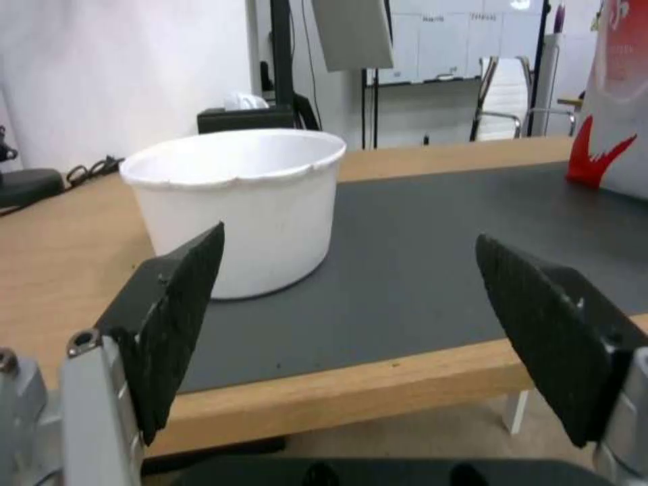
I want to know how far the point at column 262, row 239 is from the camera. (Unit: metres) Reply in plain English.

The depth is 0.283 metres.

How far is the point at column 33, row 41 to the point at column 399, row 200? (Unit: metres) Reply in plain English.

Just about 0.817 metres.

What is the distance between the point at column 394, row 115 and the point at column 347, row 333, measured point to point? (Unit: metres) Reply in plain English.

Approximately 3.101 metres.

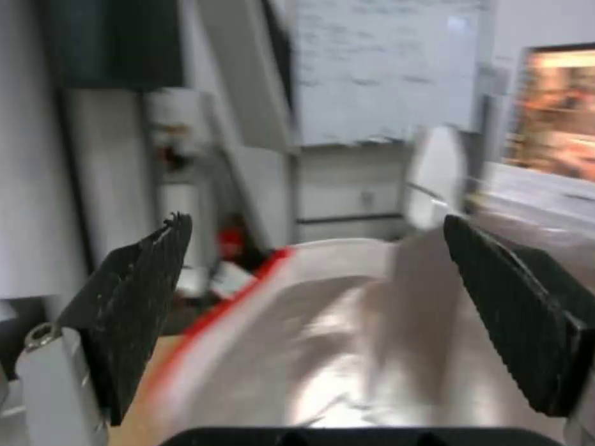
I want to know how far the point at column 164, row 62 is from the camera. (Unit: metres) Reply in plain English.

The depth is 1.081 metres.

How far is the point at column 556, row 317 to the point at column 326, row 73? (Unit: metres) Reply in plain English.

Just about 2.679 metres.

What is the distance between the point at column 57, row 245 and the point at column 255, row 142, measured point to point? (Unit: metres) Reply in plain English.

Approximately 1.210 metres.

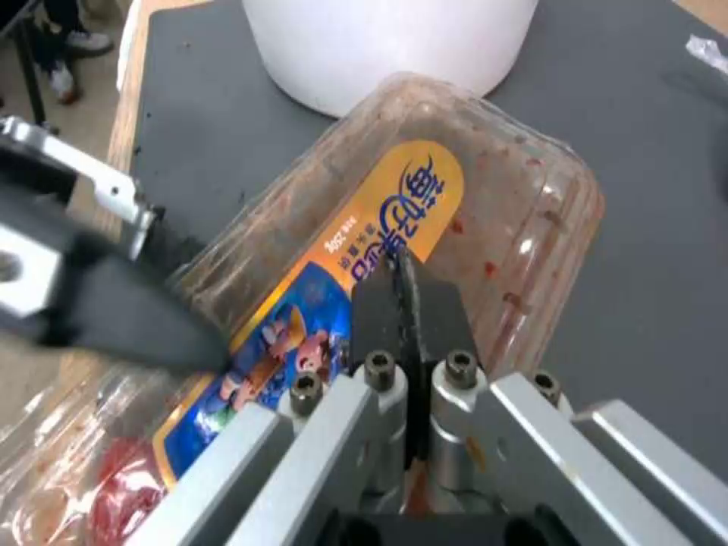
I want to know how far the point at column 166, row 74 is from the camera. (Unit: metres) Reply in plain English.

The depth is 0.268 metres.

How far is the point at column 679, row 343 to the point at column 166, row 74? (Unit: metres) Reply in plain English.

Just about 0.321 metres.

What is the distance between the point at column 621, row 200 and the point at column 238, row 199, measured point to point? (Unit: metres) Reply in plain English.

Approximately 0.191 metres.

